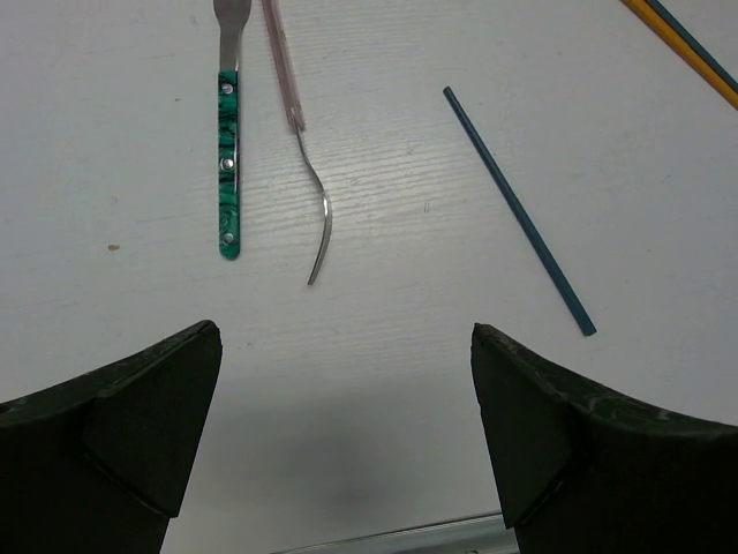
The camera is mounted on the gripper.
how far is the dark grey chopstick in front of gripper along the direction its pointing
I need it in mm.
~139 millimeters.
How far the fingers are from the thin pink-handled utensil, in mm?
~173 millimeters.
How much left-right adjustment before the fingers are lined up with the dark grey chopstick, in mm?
108 millimeters right.
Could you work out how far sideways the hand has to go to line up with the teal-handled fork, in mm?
76 millimeters left.
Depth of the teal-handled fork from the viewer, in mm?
~277 millimeters.
